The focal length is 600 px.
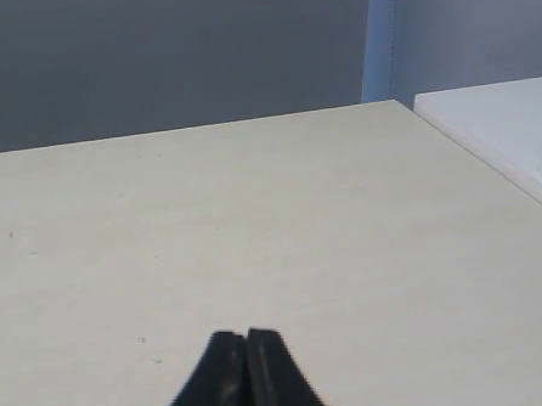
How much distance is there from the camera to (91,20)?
751 mm

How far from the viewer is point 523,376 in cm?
35.7

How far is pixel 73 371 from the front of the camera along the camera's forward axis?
0.36 m

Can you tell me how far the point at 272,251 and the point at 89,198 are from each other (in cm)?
18.4

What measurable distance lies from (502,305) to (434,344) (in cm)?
6.3

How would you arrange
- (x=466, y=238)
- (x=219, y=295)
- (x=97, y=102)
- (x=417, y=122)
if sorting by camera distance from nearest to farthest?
1. (x=219, y=295)
2. (x=466, y=238)
3. (x=417, y=122)
4. (x=97, y=102)

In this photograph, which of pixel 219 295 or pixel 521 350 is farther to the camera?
pixel 219 295

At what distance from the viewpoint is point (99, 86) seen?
2.600ft

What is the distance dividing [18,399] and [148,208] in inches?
8.27

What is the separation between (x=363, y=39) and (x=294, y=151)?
381 mm

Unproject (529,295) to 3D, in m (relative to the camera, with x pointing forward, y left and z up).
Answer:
(0.417, -0.176, -0.063)

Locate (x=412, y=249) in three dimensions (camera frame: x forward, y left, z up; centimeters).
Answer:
(46.3, -10.8, -3.6)

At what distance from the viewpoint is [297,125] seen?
2.157 feet

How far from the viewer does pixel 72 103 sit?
2.591 feet

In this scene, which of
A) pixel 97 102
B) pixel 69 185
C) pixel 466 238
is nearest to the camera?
pixel 466 238

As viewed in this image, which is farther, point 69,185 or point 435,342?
point 69,185

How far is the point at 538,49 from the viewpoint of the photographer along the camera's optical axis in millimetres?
836

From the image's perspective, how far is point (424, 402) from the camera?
341 mm

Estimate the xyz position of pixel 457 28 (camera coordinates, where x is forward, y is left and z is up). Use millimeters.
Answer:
(877, -266, 249)

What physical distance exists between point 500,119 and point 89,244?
1.421ft

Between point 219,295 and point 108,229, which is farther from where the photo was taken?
point 108,229

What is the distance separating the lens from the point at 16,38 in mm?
728

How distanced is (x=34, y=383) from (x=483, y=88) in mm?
579
